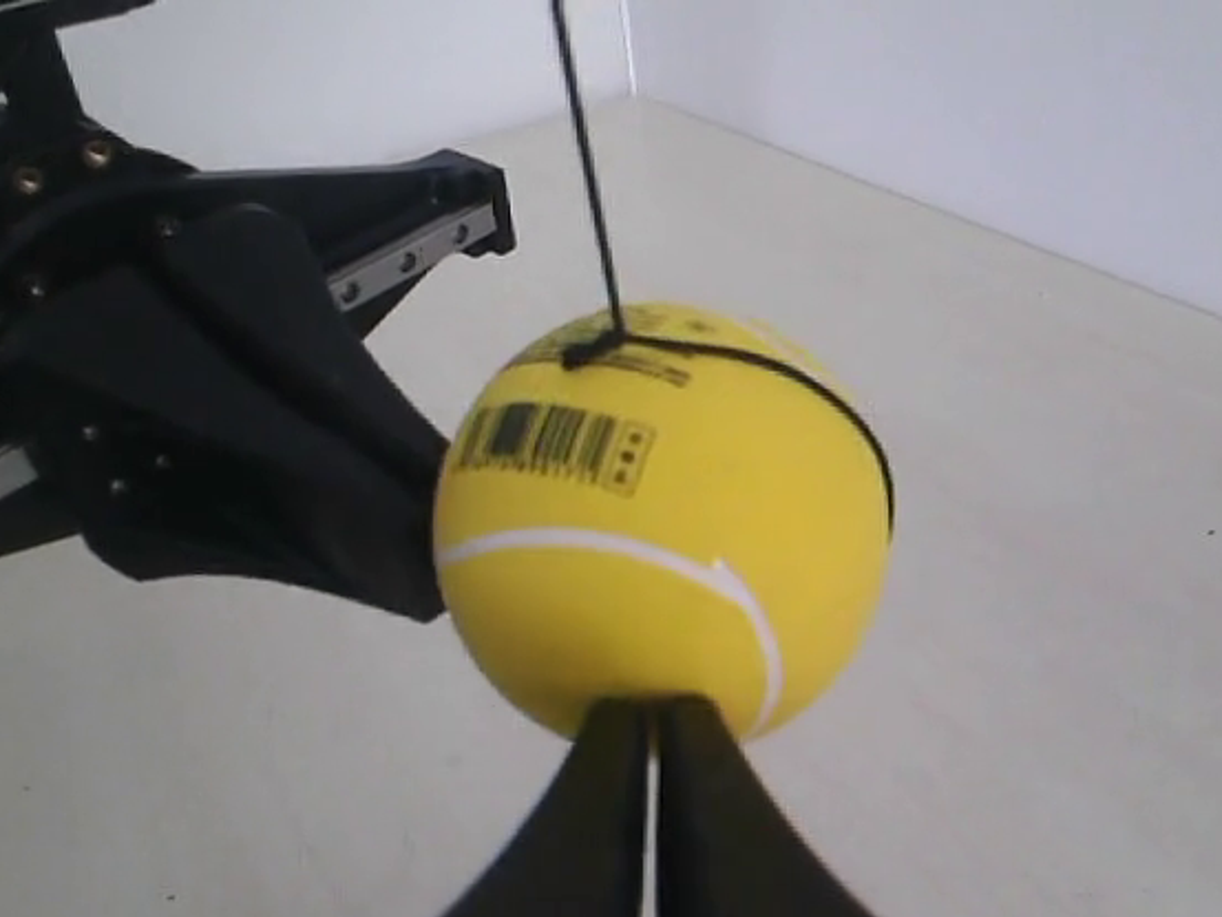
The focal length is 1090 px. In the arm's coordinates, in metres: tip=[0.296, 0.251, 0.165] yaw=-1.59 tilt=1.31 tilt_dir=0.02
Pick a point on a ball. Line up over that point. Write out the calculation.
Ball: pixel (664, 544)
Where the gripper would land: (659, 775)
Error right in the image ≈ 0.003 m
Error up in the image ≈ 0.007 m
Image right, in the arm's axes = (cos(yaw), sin(yaw)) = (cos(-1.59), sin(-1.59)) = (-0.019, -1.000)
Image up, in the arm's axes = (-sin(yaw), cos(yaw)) = (1.000, -0.019)
Move = error right × image right + error up × image up = 0.003 × (-0.019, -1.000) + 0.007 × (1.000, -0.019) = (0.007, -0.003) m
Target = tip + move = (0.296, 0.251) + (0.007, -0.003) = (0.303, 0.248) m
Length of the move = √(0.007² + (-0.003)²) = 0.008 m
Lined up before moving (within 0.02 m)? 0.008 < 0.02, so yes
